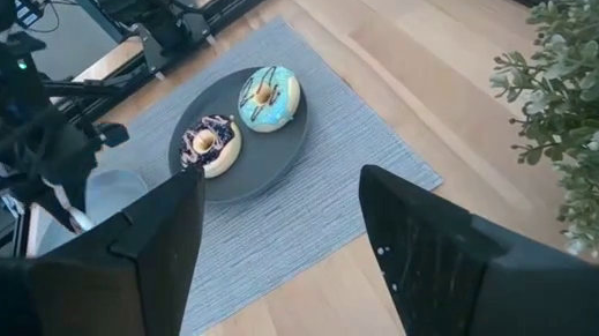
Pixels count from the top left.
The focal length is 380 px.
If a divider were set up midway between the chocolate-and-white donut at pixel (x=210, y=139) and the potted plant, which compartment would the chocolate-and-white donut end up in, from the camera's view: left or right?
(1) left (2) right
1
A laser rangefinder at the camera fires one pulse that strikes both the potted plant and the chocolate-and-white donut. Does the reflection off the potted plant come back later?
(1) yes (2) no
2
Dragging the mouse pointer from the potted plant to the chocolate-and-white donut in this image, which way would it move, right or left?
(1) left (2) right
1
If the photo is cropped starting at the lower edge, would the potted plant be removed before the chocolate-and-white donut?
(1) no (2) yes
1
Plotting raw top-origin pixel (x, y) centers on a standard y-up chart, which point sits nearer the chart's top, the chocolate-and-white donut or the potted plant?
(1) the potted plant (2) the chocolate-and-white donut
2
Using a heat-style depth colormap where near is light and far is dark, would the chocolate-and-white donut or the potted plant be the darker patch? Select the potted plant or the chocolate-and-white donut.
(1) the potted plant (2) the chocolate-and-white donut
2
